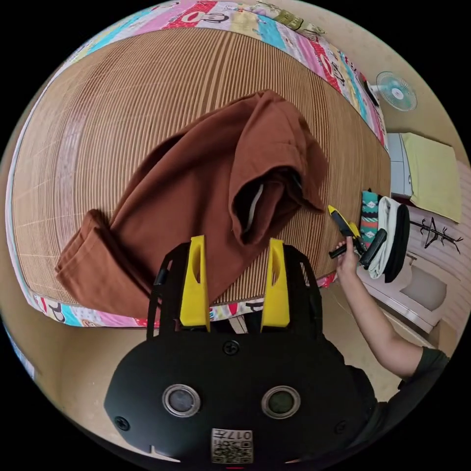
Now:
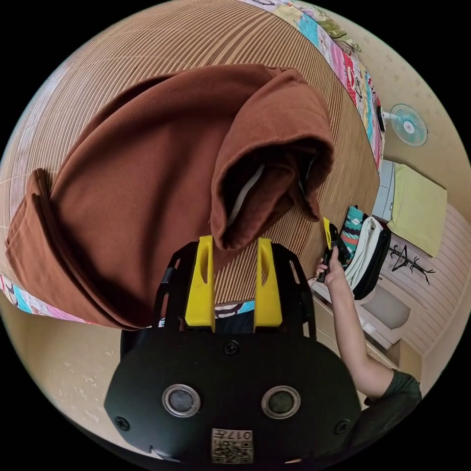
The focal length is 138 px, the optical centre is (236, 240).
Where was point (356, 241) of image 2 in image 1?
[376, 224]
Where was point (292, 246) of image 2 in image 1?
[310, 239]
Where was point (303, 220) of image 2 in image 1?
[315, 215]
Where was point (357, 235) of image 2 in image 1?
[376, 218]
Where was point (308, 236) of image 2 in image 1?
[324, 228]
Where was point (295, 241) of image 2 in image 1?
[311, 234]
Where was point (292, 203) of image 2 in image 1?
[297, 204]
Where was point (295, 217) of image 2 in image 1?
[306, 214]
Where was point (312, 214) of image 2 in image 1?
[317, 209]
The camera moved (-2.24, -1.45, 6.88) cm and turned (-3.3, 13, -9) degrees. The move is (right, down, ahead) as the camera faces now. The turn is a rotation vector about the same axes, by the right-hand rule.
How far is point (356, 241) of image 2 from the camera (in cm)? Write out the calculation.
Match in image 1: (376, 224)
Lens distortion: too large to triangulate
Depth ≈ 50.0 cm
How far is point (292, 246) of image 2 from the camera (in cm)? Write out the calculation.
Match in image 1: (310, 239)
Lens distortion: too large to triangulate
Depth ≈ 36.8 cm
